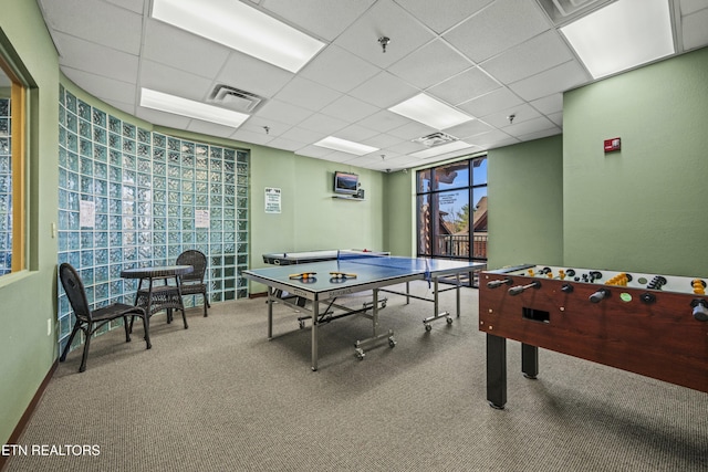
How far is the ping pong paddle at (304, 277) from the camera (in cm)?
283.6
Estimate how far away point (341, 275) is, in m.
2.855
